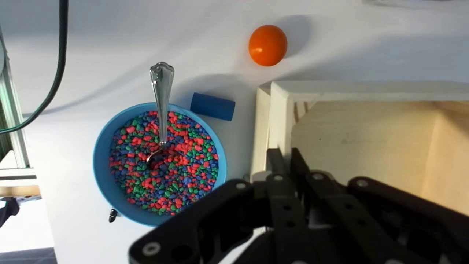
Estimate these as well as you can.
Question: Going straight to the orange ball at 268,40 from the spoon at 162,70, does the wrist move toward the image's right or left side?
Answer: Right

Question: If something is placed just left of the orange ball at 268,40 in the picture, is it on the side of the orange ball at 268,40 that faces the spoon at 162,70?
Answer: Yes

